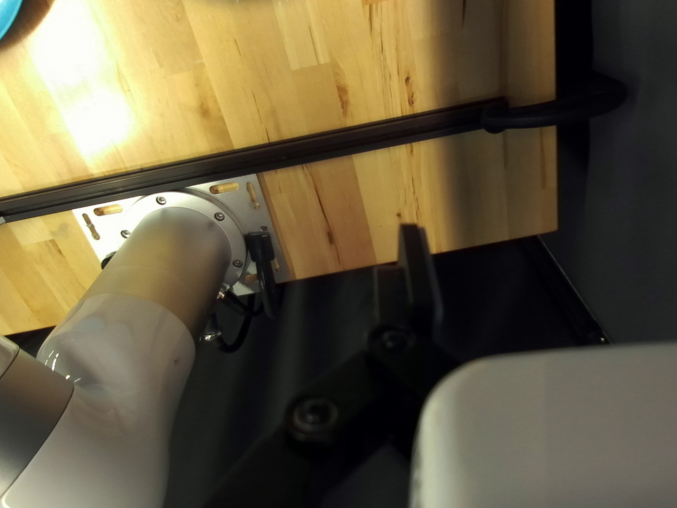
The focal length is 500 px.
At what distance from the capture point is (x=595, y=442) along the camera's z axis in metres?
0.06

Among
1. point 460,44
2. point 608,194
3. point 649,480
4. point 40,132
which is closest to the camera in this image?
point 649,480

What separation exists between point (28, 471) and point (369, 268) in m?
0.38

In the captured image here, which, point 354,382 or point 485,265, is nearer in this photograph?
point 354,382

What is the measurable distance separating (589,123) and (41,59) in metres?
0.55

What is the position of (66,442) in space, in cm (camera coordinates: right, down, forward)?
(-13.8, 9.6, 26.1)

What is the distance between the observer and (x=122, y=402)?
0.971 feet

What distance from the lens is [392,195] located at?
0.49 metres

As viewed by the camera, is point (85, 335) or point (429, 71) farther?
point (429, 71)

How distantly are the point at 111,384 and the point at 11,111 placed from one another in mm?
298

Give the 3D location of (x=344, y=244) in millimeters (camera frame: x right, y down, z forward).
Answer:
(7, -10, 518)

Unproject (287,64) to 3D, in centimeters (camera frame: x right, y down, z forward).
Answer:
(-4.4, -16.3, 43.0)

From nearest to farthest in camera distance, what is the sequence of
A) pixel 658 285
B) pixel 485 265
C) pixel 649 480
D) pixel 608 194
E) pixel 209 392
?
pixel 649 480 < pixel 658 285 < pixel 608 194 < pixel 209 392 < pixel 485 265

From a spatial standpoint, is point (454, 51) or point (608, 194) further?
point (608, 194)

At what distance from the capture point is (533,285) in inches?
27.45

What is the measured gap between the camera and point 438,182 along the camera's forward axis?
482 millimetres

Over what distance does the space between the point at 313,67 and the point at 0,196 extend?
0.33 meters

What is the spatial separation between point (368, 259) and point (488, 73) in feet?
0.70

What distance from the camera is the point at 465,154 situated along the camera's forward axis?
0.47 m

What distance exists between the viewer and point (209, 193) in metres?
0.49

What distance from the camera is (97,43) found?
0.42m

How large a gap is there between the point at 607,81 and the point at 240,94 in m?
0.33

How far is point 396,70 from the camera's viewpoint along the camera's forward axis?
1.411 ft
